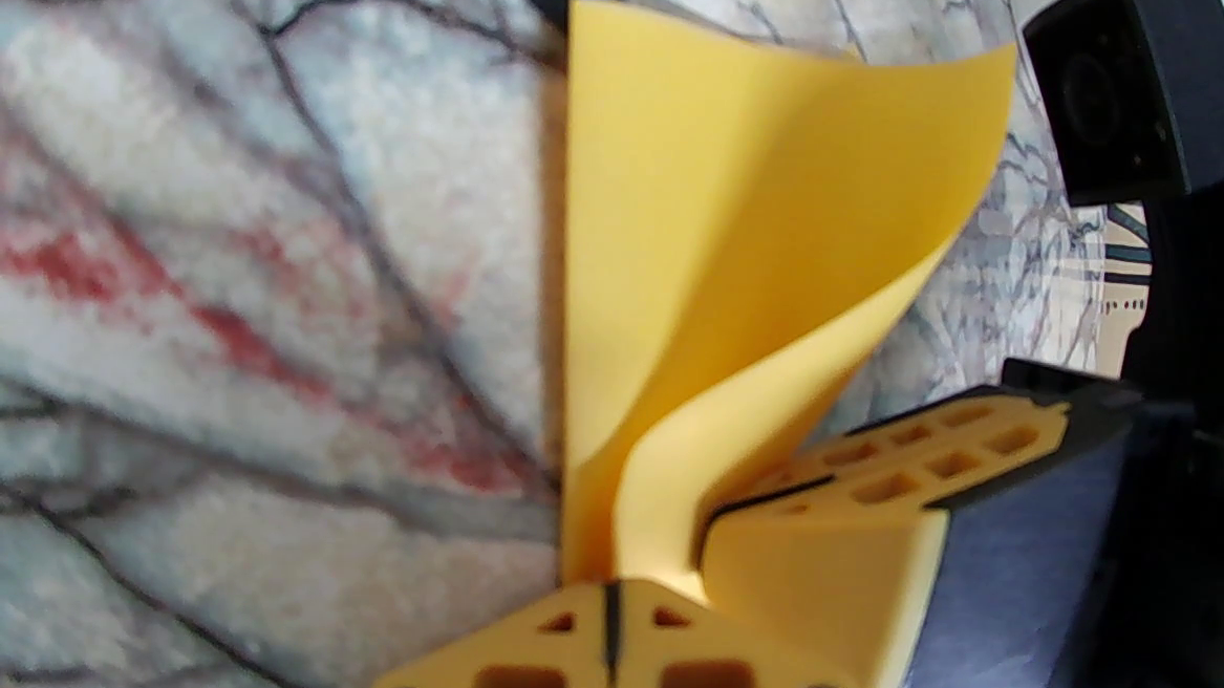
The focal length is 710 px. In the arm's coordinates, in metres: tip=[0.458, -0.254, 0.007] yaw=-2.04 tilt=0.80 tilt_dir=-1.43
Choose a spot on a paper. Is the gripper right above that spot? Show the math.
Paper: at (767, 203)
Spot straight below the gripper: (571, 586)
Offset right in the image: about 0.032 m
Offset up in the image: about 0.054 m
Image right, in the arm's axes = (cos(yaw), sin(yaw)) = (cos(-2.04), sin(-2.04)) = (-0.452, -0.892)
Image up, in the arm's axes = (-sin(yaw), cos(yaw)) = (0.892, -0.452)
Move = offset right * image right + offset up * image up = 0.032 * (-0.452, -0.892) + 0.054 * (0.892, -0.452) = (0.034, -0.053) m
New position = tip + move = (0.458, -0.254) + (0.034, -0.053) = (0.492, -0.307) m
Distance to move = sqrt(0.034^2 + (-0.053)^2) = 0.063 m
Lined up (within 0.02 m)? 0.063 >= 0.02, so no
